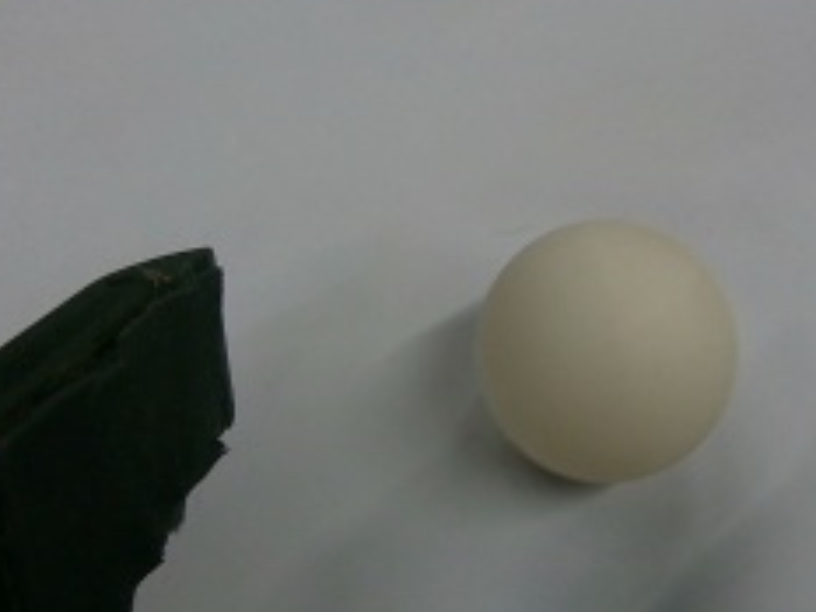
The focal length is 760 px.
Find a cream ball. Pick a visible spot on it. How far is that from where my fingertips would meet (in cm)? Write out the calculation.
Where the fingertips would meet: at (590, 307), depth ≈ 11.4 cm
Cream ball: at (607, 351), depth ≈ 10.2 cm
Forward = object depth - fingertip depth = 10.2 - 11.4 = -1.2 cm
Right of the fingertips ≈ 0.1 cm
Down from the fingertips ≈ 0.5 cm
Straight-line distance = √(forward² + right² + down²) = √((-1.2)² + 0.1² + 0.5²) = 1.3 cm
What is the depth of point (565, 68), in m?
0.197
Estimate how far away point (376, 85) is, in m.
0.184
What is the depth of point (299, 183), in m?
0.160
